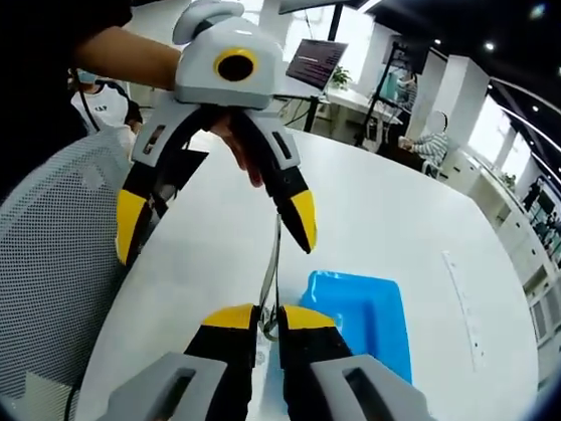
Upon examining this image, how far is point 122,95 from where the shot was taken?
2.040 ft

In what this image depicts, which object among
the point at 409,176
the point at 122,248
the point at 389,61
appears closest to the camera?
the point at 122,248

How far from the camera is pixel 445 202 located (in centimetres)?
60.0

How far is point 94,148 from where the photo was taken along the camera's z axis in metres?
0.175

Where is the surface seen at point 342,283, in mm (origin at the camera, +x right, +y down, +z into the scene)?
(73, 85, 231)

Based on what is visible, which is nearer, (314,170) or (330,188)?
(330,188)

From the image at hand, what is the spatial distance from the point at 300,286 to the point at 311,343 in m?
0.199

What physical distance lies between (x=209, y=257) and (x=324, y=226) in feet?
0.647

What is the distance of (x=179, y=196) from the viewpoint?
1.093ft

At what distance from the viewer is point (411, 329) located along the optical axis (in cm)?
23.5

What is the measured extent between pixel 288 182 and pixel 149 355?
22.2cm

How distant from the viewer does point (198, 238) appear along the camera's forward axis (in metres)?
0.280

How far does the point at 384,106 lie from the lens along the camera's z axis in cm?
175.7

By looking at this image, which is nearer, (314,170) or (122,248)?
(122,248)

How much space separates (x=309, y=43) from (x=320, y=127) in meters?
2.498

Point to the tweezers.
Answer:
(271, 267)

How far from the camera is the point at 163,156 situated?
0.126m

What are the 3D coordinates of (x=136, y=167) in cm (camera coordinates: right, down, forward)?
(-9.9, -3.0, 11.9)
